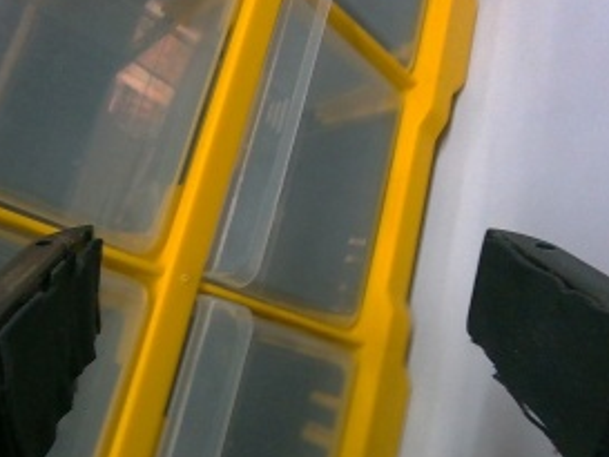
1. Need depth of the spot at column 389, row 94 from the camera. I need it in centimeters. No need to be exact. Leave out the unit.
23
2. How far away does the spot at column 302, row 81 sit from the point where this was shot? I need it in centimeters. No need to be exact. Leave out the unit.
17
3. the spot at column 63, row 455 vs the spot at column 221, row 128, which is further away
spot at column 221, row 128
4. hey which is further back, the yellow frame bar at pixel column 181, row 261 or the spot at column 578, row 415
yellow frame bar at pixel column 181, row 261
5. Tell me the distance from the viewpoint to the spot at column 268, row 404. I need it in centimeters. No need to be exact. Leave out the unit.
17
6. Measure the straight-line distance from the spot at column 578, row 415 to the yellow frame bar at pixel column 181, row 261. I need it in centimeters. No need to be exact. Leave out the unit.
10
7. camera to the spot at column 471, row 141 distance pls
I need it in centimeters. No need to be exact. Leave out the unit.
23
